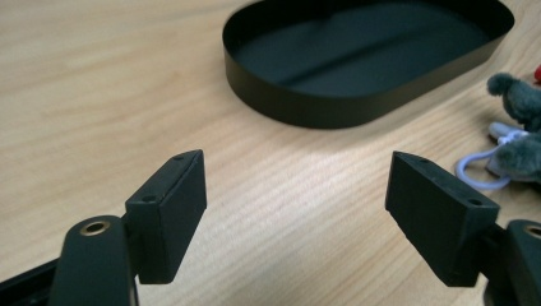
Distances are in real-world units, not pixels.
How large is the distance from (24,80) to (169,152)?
0.14 metres

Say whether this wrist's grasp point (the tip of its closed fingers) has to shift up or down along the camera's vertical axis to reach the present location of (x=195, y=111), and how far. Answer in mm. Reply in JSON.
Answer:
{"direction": "up", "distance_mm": 36}

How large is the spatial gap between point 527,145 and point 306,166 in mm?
115

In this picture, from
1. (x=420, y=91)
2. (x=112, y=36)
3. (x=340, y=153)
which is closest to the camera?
(x=340, y=153)

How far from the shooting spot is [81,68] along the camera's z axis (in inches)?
8.82

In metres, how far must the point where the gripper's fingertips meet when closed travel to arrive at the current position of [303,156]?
0.07

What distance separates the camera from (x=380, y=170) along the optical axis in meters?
0.17

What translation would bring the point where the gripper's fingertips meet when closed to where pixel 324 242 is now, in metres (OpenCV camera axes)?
(0.018, 0.040, 0.031)

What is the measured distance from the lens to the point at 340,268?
135mm

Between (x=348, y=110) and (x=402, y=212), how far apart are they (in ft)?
0.34

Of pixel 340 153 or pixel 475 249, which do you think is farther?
pixel 340 153

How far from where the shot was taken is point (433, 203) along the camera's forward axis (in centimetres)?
7.5

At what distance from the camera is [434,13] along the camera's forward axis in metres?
0.32

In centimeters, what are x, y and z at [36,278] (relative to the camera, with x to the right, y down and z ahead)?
(-4.9, 2.6, 5.7)

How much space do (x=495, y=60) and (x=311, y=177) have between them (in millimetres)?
239

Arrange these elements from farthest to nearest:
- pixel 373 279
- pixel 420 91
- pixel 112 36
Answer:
pixel 112 36 > pixel 420 91 > pixel 373 279

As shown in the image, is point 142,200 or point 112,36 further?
point 112,36

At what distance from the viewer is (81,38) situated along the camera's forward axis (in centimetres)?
25.1

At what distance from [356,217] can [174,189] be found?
0.366 feet

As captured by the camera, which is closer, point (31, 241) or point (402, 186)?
point (402, 186)

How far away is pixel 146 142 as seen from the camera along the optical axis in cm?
17.9

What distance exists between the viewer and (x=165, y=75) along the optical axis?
22.4 cm

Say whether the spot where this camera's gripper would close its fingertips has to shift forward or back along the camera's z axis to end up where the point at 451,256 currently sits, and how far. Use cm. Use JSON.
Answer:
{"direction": "back", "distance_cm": 4.4}

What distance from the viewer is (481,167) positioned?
7.09 inches

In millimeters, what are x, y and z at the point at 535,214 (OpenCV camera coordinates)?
(155, 36, 160)

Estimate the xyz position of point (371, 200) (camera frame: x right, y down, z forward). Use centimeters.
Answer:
(6.0, 2.8, 16.0)

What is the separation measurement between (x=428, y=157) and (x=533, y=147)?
52 millimetres
